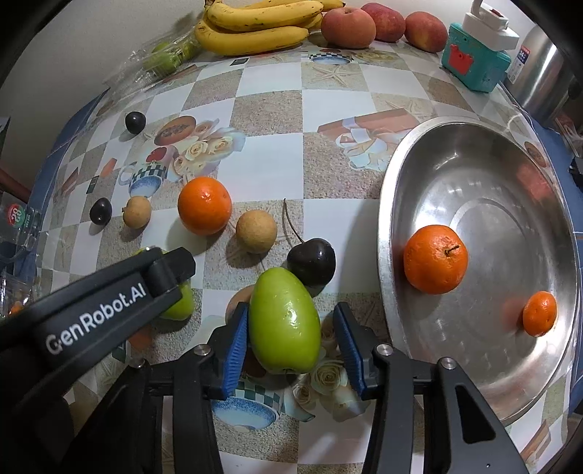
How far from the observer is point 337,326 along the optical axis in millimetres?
107

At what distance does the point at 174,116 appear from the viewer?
191 mm

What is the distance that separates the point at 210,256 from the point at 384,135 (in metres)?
0.164

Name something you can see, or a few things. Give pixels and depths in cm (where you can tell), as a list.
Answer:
- bench [51,159]
- oval green fruit [285,321]: 9.8 cm
- steel bowl [485,204]

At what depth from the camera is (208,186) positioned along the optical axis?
0.404 feet

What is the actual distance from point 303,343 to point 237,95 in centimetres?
22.7

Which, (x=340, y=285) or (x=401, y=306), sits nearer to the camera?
(x=401, y=306)

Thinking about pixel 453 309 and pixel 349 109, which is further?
pixel 349 109

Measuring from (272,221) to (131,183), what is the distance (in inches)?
6.45

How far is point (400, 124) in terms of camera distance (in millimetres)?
154

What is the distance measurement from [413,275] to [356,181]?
7.5 cm

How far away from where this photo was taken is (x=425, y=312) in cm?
11.8

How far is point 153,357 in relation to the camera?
0.129 m

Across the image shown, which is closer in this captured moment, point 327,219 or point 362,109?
point 327,219

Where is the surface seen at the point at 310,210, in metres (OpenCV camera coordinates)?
(0.013, -0.026, 0.144)

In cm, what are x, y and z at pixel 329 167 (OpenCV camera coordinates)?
(2.8, -5.9, 15.0)

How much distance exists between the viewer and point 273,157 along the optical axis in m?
0.158

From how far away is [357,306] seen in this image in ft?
0.412
